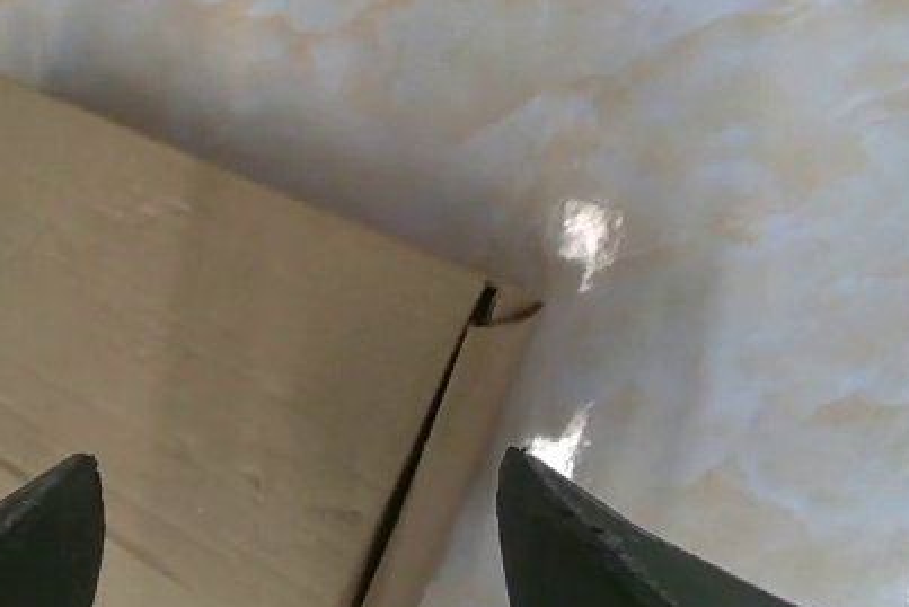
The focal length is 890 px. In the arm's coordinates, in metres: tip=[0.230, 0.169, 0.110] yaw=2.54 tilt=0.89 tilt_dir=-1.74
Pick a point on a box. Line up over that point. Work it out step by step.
Box: at (283, 382)
Spot straight below the gripper: (398, 429)
Gap right in the image ≈ -0.029 m
Gap up in the image ≈ 0.008 m
Image right, in the arm's axes = (cos(yaw), sin(yaw)) = (cos(2.54), sin(2.54)) = (-0.824, 0.566)
Image up, in the arm's axes = (-sin(yaw), cos(yaw)) = (-0.566, -0.824)
Move = gap right × image right + gap up × image up = -0.029 × (-0.824, 0.566) + 0.008 × (-0.566, -0.824) = (0.019, -0.023) m
New position = tip + move = (0.230, 0.169) + (0.019, -0.023) = (0.249, 0.146) m
Length of the move = √(0.019² + (-0.023)²) = 0.030 m
Lined up before the move (within 0.02 m)? 0.030 ≥ 0.02, so no
